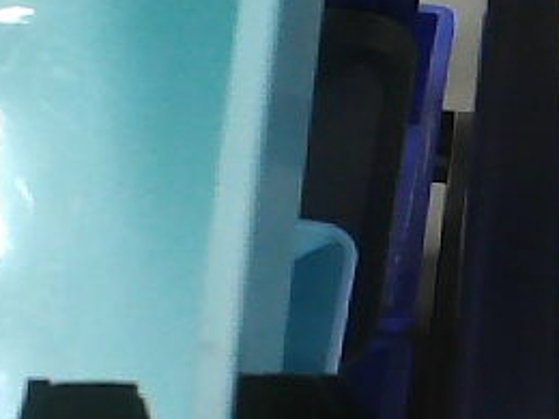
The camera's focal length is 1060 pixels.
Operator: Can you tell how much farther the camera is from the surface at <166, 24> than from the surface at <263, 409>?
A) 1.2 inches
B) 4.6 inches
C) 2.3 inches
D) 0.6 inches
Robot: B
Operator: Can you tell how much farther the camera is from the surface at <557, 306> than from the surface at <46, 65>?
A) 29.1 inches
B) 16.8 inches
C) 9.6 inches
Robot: C
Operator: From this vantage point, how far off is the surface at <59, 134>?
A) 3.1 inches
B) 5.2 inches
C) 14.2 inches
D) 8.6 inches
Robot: D
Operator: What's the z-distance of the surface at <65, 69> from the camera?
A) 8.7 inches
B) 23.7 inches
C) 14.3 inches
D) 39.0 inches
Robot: A
